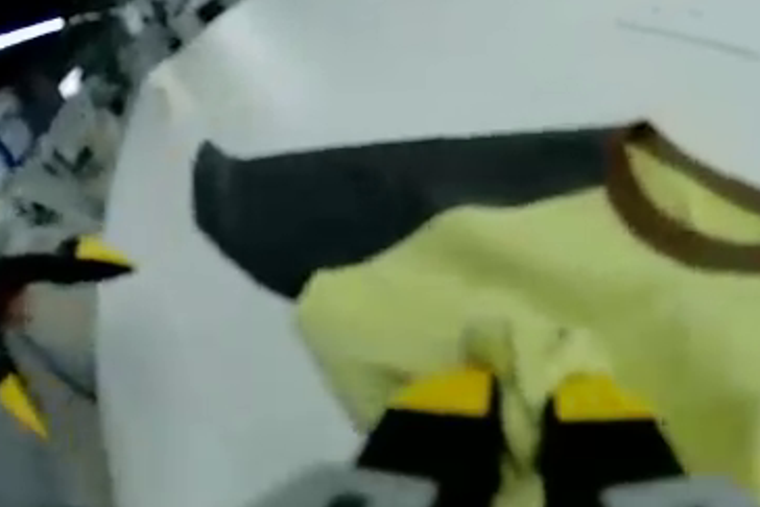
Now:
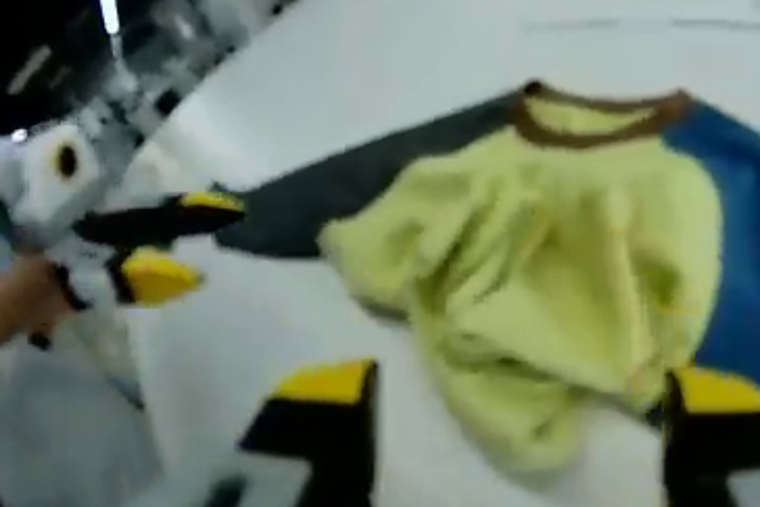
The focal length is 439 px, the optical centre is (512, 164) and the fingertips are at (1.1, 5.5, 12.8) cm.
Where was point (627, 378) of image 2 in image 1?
out of view
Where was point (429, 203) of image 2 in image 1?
[460, 284]
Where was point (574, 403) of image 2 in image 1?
out of view
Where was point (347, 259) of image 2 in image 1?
[330, 338]
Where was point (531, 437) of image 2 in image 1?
out of view
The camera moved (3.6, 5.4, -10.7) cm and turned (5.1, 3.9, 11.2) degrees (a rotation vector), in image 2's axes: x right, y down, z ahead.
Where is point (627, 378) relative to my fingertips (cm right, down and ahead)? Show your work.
Match in image 1: out of view, so can't triangulate
Estimated depth ≈ 16.1 cm
Right of the camera ≈ 4.7 cm
Down from the camera ≈ 8.8 cm
From the fingertips = (right, down, depth) - fingertips = (4.7, 8.8, 16.1) - (1.1, 5.5, 12.8) = (3.6, 3.3, 3.3) cm
Between the fingers? no
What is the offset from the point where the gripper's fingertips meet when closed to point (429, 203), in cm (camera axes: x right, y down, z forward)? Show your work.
Match in image 1: (460, 284)
Lens distortion: small
With the camera's turn undone = (460, 284) rotated by (-5.1, -3.9, -11.2) degrees = (457, 339)
Shift in y = 339 - 203 = 136 px
Pixels from centre = 339 - 164 = 175 px
Depth = (focal length · move down - pixels from centre · move ahead) / shift = (439 · 5.4 - 175 · (-10.7)) / 136 = (2370.6 - (-1872.5)) / 136 = 4243.1 / 136 = 31.2 cm
Right of the camera ≈ -6.1 cm
Down from the camera ≈ 2.8 cm
From the fingertips = (right, down, depth) - fingertips = (-6.1, 2.8, 31.2) - (1.1, 5.5, 12.8) = (-7.2, -2.7, 18.4) cm
Between the fingers? no
